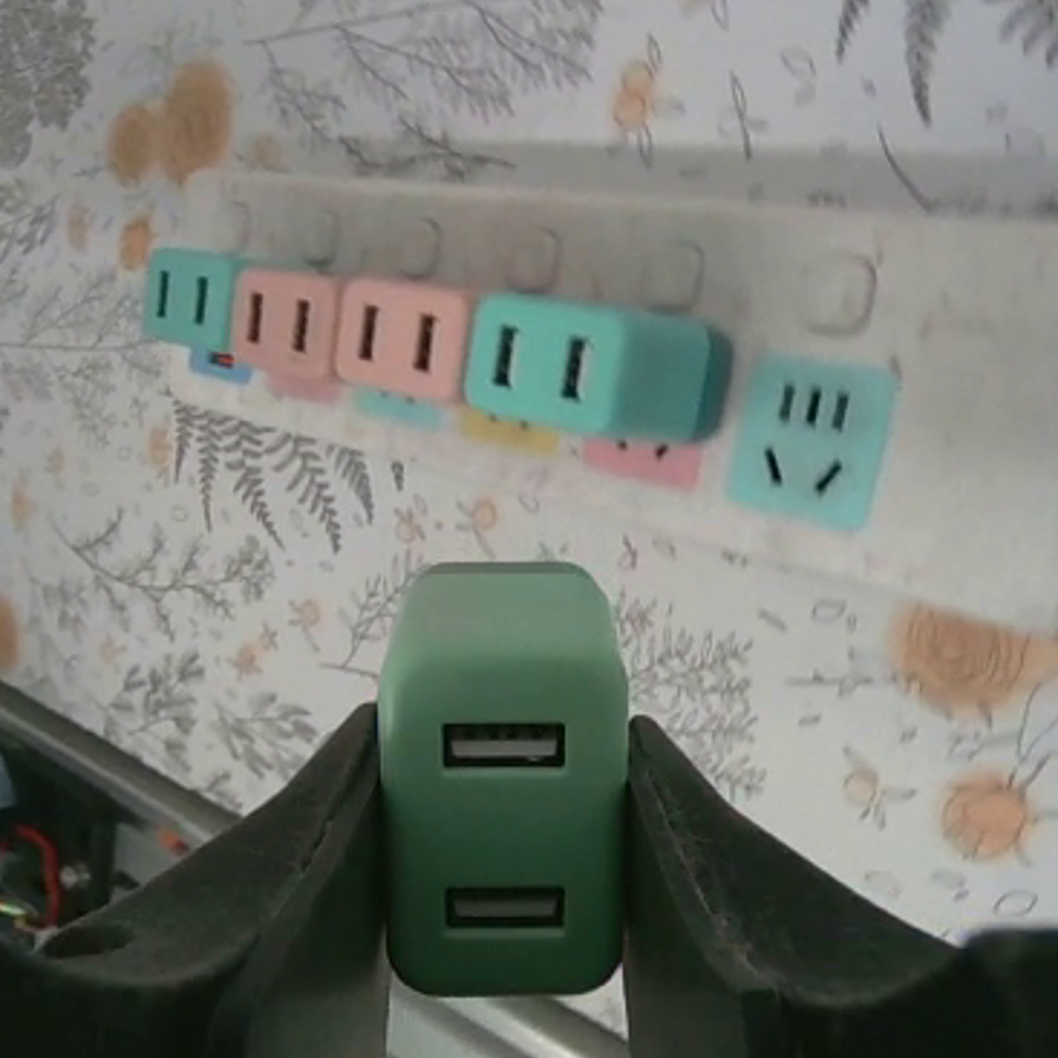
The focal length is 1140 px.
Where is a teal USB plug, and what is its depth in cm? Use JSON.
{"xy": [503, 687], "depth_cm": 11.6}
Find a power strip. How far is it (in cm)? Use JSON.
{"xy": [1001, 350], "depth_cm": 21.9}
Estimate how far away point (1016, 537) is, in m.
0.220
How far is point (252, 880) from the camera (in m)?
0.088
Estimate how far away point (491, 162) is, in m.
0.333
